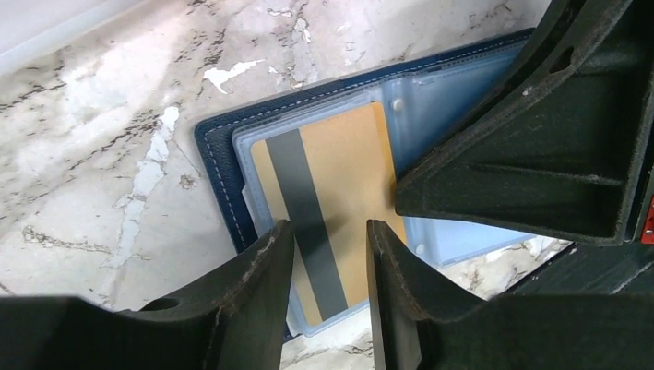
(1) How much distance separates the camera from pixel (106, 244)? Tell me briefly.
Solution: About 141mm.
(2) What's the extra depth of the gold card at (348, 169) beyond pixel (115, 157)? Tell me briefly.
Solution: 26mm farther.
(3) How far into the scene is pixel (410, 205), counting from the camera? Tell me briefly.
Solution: 160mm.
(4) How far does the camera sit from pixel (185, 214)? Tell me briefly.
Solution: Approximately 149mm.
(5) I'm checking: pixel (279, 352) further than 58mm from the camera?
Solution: Yes.
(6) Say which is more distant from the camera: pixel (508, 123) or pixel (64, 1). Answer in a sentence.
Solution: The more distant is pixel (508, 123).
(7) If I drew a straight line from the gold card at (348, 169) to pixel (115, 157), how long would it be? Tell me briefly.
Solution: Approximately 82mm.
